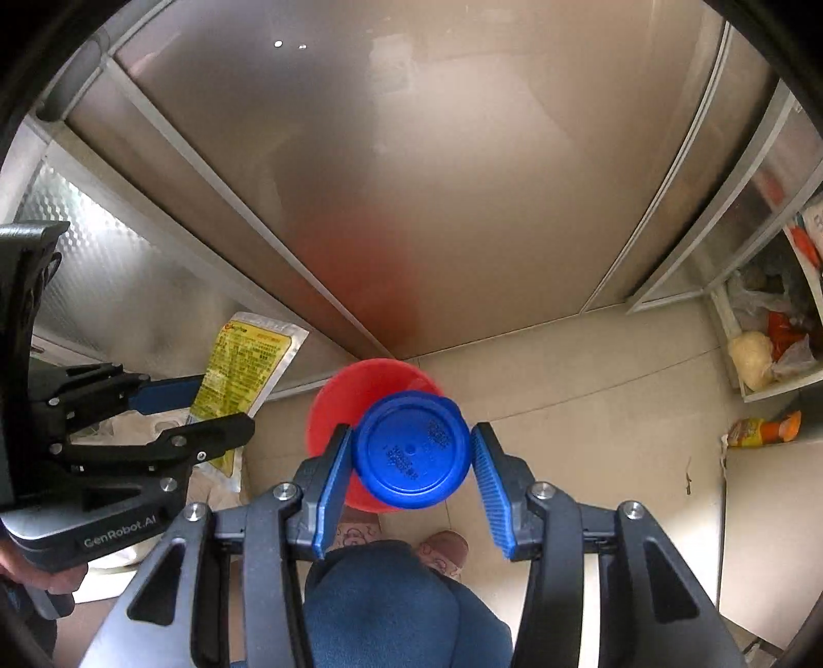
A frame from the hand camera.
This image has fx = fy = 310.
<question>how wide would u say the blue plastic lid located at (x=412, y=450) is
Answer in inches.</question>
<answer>1.5 in</answer>
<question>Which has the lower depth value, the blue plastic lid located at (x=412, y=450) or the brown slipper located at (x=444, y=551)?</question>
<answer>The blue plastic lid</answer>
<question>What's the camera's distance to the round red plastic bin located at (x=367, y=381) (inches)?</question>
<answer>17.6 in</answer>
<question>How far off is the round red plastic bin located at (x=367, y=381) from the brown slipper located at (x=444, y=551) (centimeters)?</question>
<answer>35.2 cm</answer>
